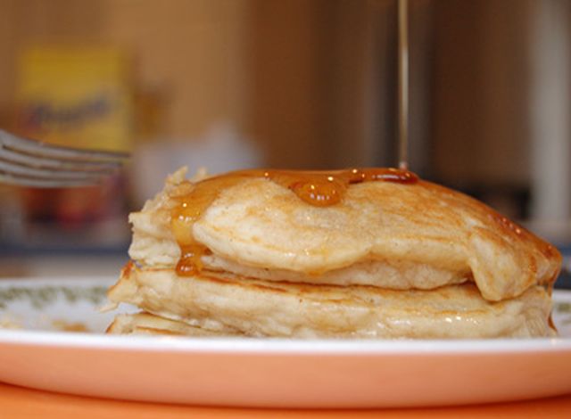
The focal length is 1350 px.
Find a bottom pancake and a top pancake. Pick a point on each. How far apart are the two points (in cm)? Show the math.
Bottom pancake: at (329, 306), depth ≈ 34.0 cm
Top pancake: at (354, 235), depth ≈ 34.0 cm
Difference across the image ≈ 1.9 cm
Depth difference = 34.0 - 34.0 = 0.0 cm
Total distance = √(difference across the image² + depth difference²) = √(1.9² + 0.0²) = 1.9 cm
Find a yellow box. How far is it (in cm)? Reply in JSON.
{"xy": [75, 95], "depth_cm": 133.7}
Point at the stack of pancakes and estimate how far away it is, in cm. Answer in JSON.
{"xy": [333, 258], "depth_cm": 33.4}
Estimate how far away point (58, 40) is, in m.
1.60
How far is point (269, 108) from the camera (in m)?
1.54
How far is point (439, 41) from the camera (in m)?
1.39
